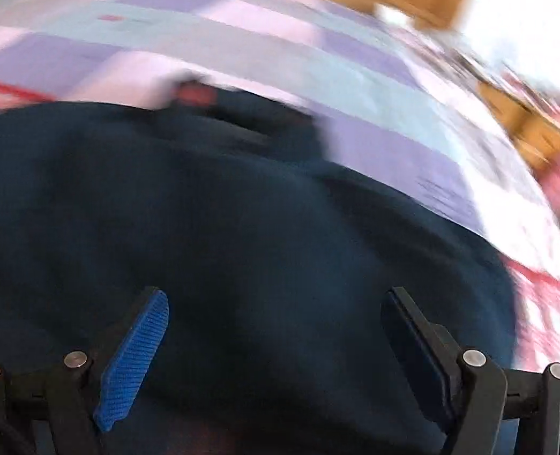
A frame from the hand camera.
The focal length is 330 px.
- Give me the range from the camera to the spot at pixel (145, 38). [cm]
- Around 56.1 cm.
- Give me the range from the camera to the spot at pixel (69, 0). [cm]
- Around 67.5 cm.
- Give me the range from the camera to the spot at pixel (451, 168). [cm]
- Around 52.1 cm.
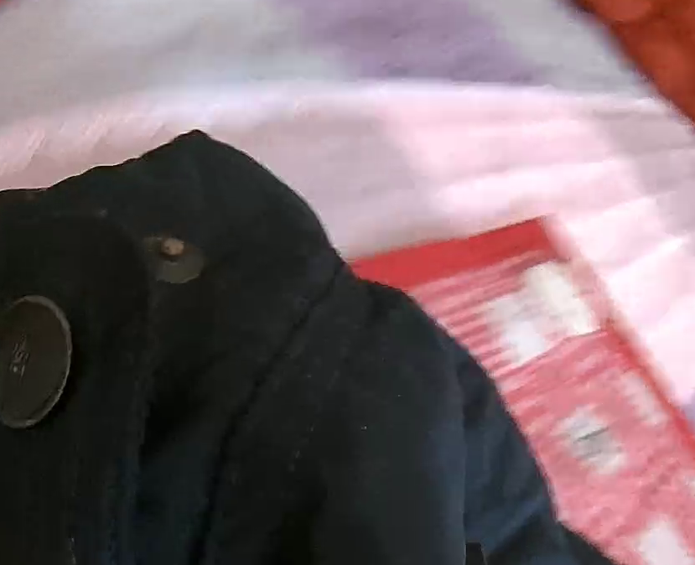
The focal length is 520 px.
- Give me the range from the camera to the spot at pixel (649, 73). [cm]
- Around 62.3 cm.
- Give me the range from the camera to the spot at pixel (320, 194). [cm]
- Around 26.1 cm.
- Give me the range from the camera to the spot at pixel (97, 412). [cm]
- Around 8.2 cm.
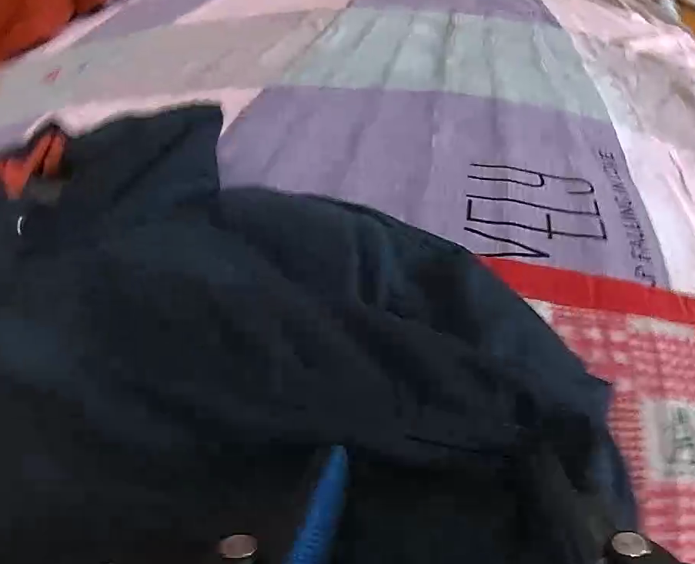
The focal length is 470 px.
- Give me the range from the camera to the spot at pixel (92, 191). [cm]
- Around 22.9 cm.
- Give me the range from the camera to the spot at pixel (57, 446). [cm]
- Around 14.0 cm.
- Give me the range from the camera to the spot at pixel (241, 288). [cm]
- Around 17.0 cm.
